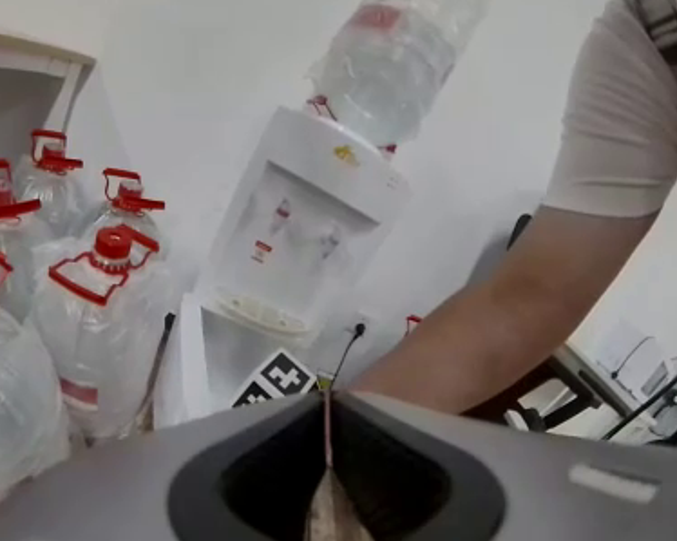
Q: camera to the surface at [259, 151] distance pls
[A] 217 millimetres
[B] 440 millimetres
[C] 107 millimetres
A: B
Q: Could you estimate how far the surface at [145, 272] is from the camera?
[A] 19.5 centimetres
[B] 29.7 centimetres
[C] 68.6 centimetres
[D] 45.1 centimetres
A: D
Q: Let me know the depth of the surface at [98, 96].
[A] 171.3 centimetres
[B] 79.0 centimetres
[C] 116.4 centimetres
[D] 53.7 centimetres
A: D
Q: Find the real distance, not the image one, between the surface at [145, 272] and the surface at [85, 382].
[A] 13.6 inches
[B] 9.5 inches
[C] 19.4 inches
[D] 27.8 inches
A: B
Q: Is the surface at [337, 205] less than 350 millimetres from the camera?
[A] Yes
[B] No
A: B
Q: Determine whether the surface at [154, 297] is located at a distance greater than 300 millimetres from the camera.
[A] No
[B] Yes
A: B
